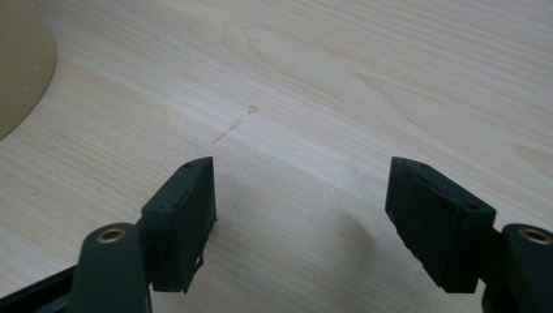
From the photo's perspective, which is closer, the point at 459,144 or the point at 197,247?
the point at 197,247

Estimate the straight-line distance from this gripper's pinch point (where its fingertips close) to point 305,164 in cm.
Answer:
1.4

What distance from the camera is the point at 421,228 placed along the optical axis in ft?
0.257

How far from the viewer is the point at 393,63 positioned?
0.538 feet

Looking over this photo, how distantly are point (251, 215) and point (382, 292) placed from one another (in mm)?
56

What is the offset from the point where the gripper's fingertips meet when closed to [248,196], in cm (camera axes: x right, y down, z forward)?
(-2.0, 1.0, 0.4)

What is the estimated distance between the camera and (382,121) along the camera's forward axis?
14.2 cm

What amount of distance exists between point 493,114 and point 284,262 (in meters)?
0.139

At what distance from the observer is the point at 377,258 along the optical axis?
10.9cm

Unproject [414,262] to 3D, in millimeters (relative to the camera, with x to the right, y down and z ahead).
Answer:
(53, 41, 109)

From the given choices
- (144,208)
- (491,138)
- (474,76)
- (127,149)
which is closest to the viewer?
(144,208)

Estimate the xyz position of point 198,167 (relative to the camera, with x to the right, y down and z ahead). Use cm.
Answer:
(-2.2, 0.3, 8.1)

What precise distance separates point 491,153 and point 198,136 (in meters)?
0.142

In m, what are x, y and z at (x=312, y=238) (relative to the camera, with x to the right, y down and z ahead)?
(0.014, 0.032, 0.110)

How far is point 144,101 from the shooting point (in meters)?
0.134

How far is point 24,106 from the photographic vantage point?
0.399 ft

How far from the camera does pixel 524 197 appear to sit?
5.06 inches

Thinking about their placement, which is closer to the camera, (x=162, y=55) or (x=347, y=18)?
(x=162, y=55)

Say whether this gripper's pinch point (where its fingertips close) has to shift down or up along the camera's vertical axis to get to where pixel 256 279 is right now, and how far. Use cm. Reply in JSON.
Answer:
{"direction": "down", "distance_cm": 3.8}

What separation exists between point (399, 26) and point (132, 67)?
0.532ft

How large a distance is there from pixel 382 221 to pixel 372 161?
0.028 meters

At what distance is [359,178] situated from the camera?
0.409ft

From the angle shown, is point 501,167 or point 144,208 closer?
point 144,208

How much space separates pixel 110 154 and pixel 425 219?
0.393 ft

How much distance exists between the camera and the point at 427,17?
0.622ft

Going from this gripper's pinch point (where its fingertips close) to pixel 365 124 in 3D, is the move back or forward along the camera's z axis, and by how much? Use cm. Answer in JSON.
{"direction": "forward", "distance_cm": 2.7}

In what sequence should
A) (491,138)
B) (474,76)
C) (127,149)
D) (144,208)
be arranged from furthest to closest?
1. (474,76)
2. (491,138)
3. (127,149)
4. (144,208)
